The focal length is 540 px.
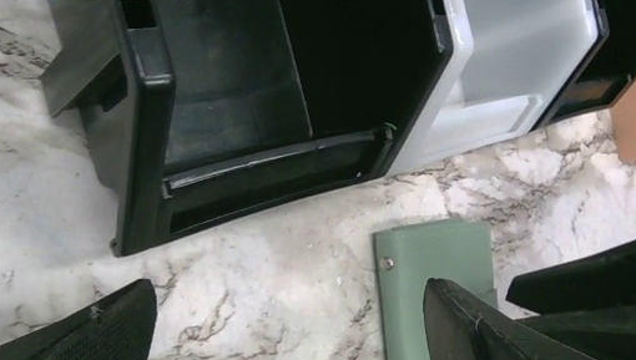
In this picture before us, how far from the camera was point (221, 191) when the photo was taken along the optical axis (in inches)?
6.82

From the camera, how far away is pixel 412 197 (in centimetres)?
29.1

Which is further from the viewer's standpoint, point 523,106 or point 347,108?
point 523,106

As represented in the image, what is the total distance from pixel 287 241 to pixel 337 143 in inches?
2.32

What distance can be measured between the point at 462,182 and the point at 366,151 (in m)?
0.121

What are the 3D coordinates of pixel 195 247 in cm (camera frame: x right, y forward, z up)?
(-4.8, 21.0, -2.7)

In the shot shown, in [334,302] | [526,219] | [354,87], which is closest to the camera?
[354,87]

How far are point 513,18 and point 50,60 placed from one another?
22.5cm

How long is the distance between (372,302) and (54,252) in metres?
0.148

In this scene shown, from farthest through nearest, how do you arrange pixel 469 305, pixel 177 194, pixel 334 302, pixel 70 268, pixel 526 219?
pixel 526 219 > pixel 334 302 > pixel 70 268 > pixel 177 194 > pixel 469 305

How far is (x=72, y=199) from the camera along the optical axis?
18.5 cm

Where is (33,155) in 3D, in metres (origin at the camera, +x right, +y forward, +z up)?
(-0.095, 0.180, 0.008)

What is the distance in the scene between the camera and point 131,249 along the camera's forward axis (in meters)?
0.166

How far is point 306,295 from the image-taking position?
9.47 inches

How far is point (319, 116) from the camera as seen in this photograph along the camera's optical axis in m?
0.246

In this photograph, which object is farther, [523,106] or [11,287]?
[523,106]

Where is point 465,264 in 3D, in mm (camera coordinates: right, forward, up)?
(78, 284, -45)

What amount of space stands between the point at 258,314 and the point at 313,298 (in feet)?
0.097

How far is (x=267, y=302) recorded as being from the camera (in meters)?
0.228

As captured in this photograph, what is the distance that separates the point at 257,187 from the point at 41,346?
101 mm

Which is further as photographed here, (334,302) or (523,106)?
(523,106)

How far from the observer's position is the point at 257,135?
234mm

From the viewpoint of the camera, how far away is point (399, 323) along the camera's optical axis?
0.261 metres
